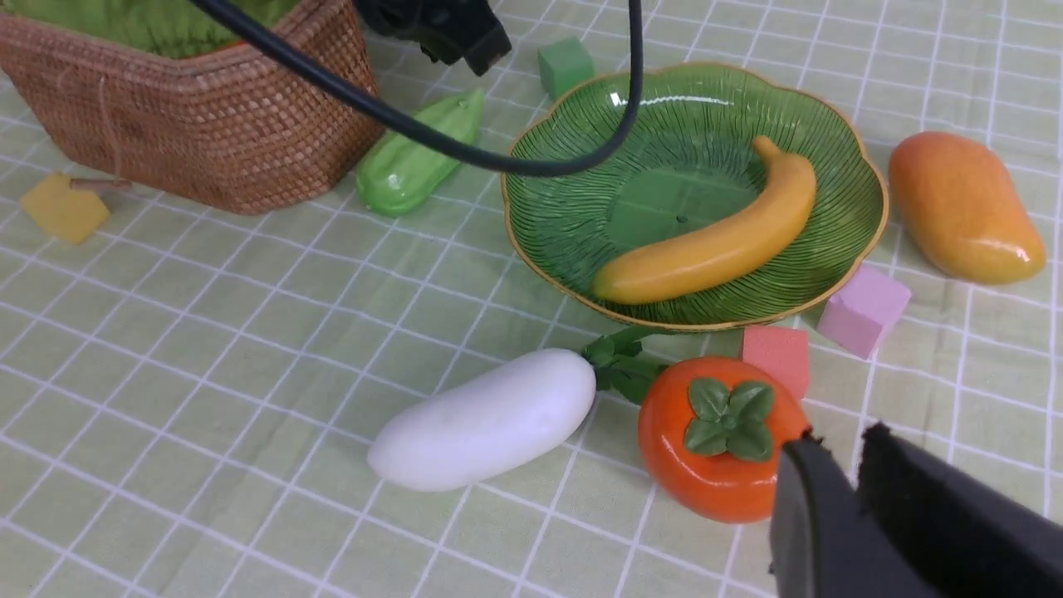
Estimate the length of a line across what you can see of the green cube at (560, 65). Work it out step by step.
Real size ≈ 4.3 cm
Opposite edges: (541, 78), (585, 50)
Size in pixels = √((585 − 541)² + (78 − 50)²) = 52 px
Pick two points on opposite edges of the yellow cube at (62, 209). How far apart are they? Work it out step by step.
Real size ≈ 4.1 cm
Opposite edges: (43, 229), (82, 190)
Size in pixels = √((82 − 43)² + (229 − 190)²) = 55 px
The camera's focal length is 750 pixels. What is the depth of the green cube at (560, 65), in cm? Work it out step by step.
Distance = focal length × real size / size in pixels = 750 × 4.3 / 52 = 62.0 cm
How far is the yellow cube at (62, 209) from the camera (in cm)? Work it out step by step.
Distance = focal length × real size / size in pixels = 750 × 4.1 / 55 = 55.9 cm
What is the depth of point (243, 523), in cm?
42.0
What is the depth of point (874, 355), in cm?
45.6
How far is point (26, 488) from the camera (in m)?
0.444
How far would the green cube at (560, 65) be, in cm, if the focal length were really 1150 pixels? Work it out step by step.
Distance = focal length × real size / size in pixels = 1150 × 4.3 / 52 = 95.1 cm
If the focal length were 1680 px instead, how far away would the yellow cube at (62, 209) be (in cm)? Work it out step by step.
Distance = focal length × real size / size in pixels = 1680 × 4.1 / 55 = 125.2 cm
